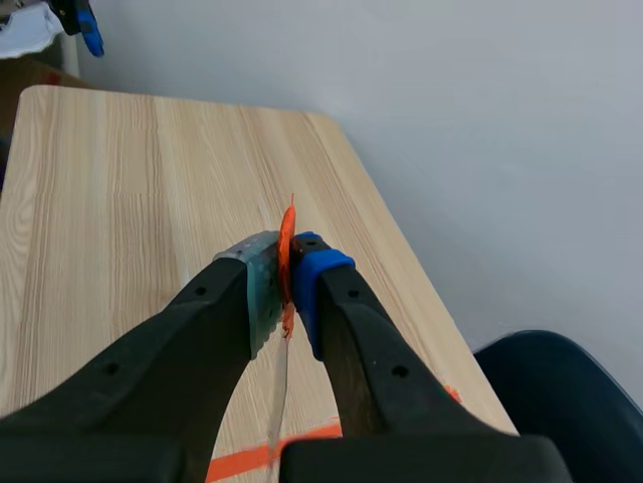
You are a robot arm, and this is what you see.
Depth to the spot at (205,360), please.
Answer:
8 cm.
Tell me the distance between the spot at (153,155) and the spot at (21,136).
Answer:
18 cm.
Find the distance between the spot at (499,299) and the camera.
Answer:
114 cm.
How far into the scene is the spot at (139,254), counting from the camera?
Answer:
52 cm.
